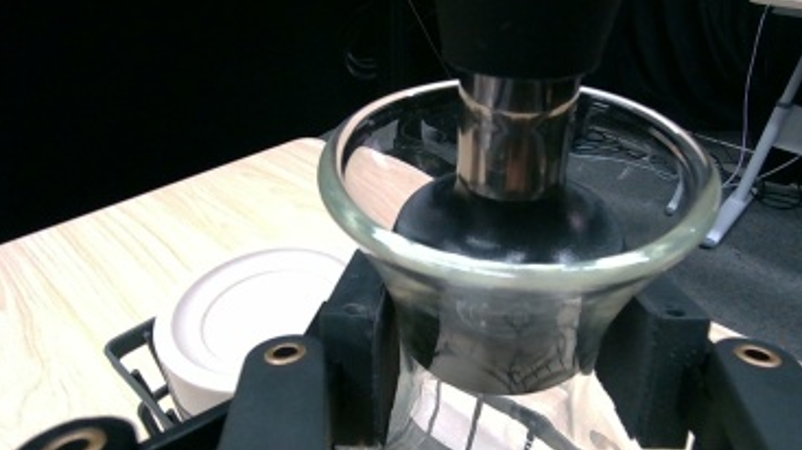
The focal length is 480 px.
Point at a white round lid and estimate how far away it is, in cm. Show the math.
Position in the image: (250, 302)
Endpoints: (166, 378), (314, 251)
Size in the image = √((314 - 166)² + (378 - 251)²) = 195 px
Actual size ≈ 7.1 cm
Depth = focal length × actual size / size in the image = 480 × 7.1 / 195 = 17.5 cm
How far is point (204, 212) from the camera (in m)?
0.450
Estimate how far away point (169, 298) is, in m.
0.168
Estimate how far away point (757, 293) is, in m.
1.409
